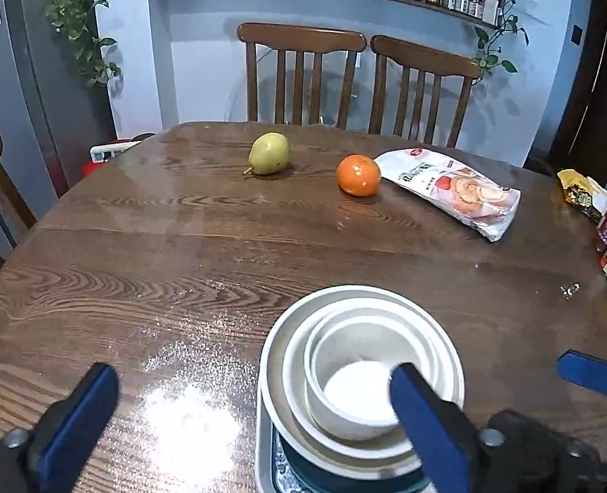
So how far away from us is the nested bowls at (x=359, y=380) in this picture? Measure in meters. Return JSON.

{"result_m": 0.213}

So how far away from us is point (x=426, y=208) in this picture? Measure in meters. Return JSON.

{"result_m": 0.474}

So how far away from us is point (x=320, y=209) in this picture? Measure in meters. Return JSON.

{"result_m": 0.442}

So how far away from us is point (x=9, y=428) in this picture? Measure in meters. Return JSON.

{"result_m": 0.180}

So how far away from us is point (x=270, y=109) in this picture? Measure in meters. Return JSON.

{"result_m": 1.295}

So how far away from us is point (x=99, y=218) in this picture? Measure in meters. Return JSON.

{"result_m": 0.392}

